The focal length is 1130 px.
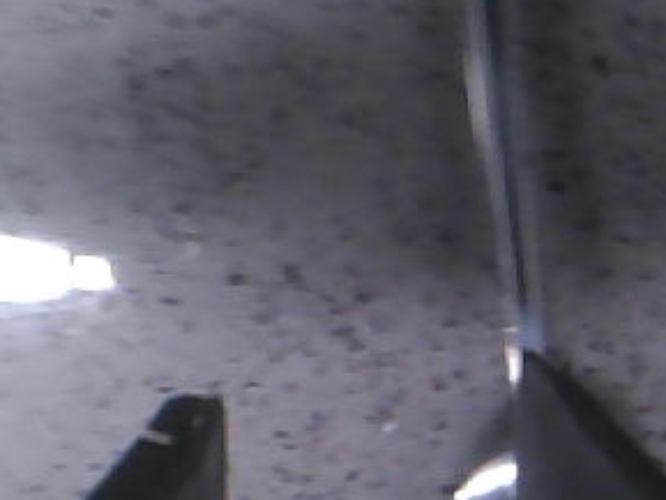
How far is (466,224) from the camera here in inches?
7.21

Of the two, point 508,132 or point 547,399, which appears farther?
point 508,132

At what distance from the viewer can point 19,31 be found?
0.169 m

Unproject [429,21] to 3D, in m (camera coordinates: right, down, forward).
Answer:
(0.015, -0.035, 0.174)

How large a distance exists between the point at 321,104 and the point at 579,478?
0.095 m

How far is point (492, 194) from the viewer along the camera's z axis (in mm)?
182

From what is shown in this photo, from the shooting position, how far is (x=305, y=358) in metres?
0.187

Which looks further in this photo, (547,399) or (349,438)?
(349,438)

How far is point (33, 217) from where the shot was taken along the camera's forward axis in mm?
176

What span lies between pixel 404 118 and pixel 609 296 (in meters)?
0.046

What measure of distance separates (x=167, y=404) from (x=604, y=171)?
0.079 meters

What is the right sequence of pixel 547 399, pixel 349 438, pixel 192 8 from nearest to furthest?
pixel 547 399 → pixel 192 8 → pixel 349 438

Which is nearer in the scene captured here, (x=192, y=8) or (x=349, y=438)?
(x=192, y=8)

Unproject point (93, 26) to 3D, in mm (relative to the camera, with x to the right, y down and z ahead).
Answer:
(-36, -34, 170)

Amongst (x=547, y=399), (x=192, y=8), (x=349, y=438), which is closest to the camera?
(x=547, y=399)

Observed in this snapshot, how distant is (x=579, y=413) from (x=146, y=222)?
92 mm

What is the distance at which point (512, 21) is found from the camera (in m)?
0.175

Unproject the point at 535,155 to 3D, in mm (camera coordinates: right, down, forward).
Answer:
(33, -15, 181)

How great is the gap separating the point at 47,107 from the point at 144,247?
0.026m

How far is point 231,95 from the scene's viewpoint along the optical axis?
0.174 meters

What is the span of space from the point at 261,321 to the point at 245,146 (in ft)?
0.094

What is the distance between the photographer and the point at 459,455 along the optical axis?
19.4cm

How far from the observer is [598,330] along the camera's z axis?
0.190m
